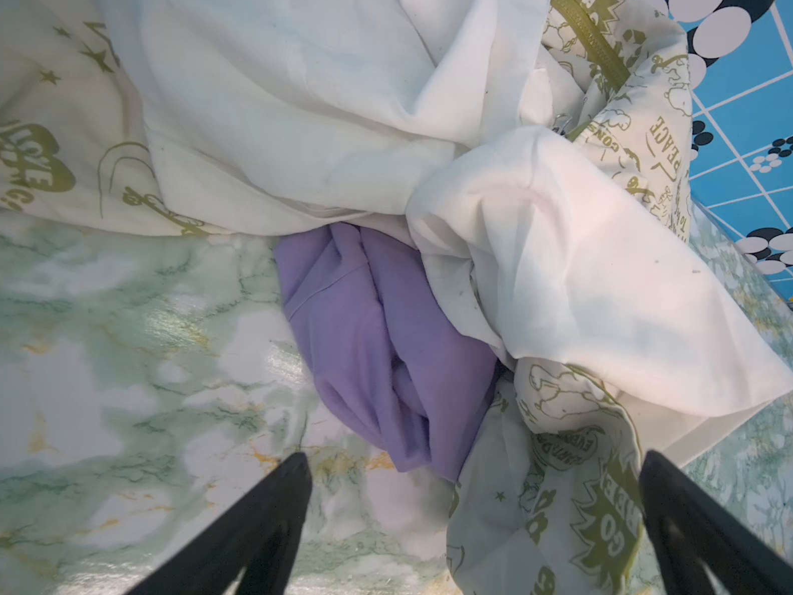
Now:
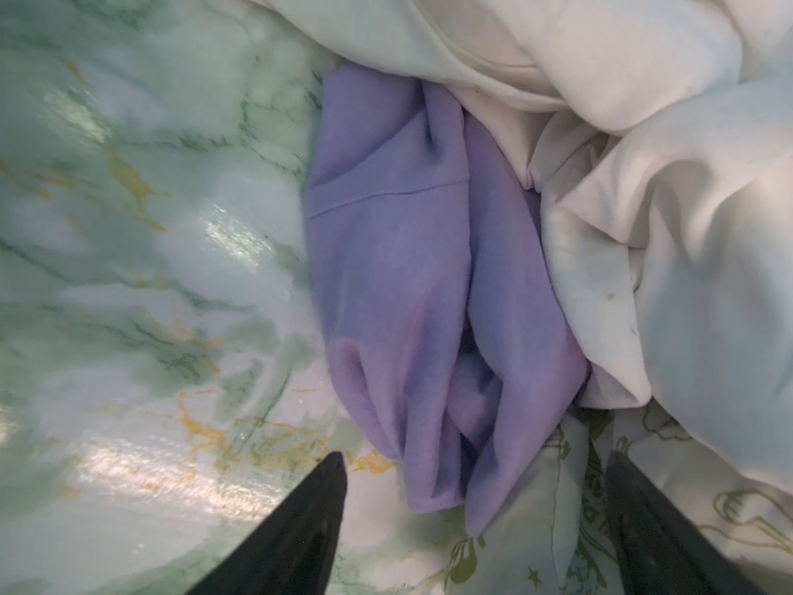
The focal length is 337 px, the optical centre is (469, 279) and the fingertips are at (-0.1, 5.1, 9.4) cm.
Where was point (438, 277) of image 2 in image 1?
[358, 323]
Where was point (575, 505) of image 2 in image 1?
[522, 441]
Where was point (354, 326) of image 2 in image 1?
[319, 367]
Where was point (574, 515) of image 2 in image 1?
[523, 448]
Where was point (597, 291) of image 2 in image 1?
[454, 293]
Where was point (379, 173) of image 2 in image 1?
[311, 283]
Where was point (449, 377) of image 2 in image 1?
[389, 377]
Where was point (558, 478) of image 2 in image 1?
[501, 425]
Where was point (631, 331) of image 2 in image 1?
[475, 308]
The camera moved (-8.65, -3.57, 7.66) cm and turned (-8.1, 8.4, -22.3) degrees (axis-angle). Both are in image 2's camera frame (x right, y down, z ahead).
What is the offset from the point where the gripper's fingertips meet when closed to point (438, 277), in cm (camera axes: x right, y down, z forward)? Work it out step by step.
Same point in image 1: (358, 323)
Lens distortion: small
Corrected for the turn = (358, 323) rotated by (8.1, -8.4, 22.3) degrees = (301, 219)
Parallax in x = 301 - 438 = -137 px
Pixels from centre = 301 - 469 = -168 px
Depth = (focal length · move right - pixels from centre · move ahead) / parallax = (337 · (-8.65) - (-168) · 7.66) / (-137) = (-2915.05 - (-1286.88)) / (-137) = -1628.17 / (-137) = 11.9 cm
Right of the camera = (x - centre x) · depth / focal length = (438 - 469) · 11.9 / 337 = -1.1 cm
Down from the camera = (y - centre y) · depth / focal length = (277 - 279) · 11.9 / 337 = -0.1 cm
From the fingertips = (right, down, depth) - fingertips = (-1.1, -0.1, 11.9) - (-0.1, 5.1, 9.4) = (-1.0, -5.2, 2.5) cm
Would closing now pinch that exact spot? no
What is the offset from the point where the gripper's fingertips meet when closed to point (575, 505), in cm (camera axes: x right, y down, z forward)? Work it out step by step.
Same point in image 1: (522, 441)
Lens distortion: small
Corrected for the turn = (522, 441) rotated by (8.1, -8.4, 22.3) degrees = (419, 385)
Parallax in x = 419 - 575 = -156 px
Pixels from centre = 419 - 469 = -50 px
Depth = (focal length · move right - pixels from centre · move ahead) / parallax = (337 · (-8.65) - (-50) · 7.66) / (-156) = (-2915.05 - (-383)) / (-156) = -2532.05 / (-156) = 16.2 cm
Right of the camera ≈ 5.1 cm
Down from the camera ≈ 10.2 cm
From the fingertips = (right, down, depth) - fingertips = (5.1, 10.2, 16.2) - (-0.1, 5.1, 9.4) = (5.2, 5.1, 6.8) cm
Would closing now pinch that exact spot? no
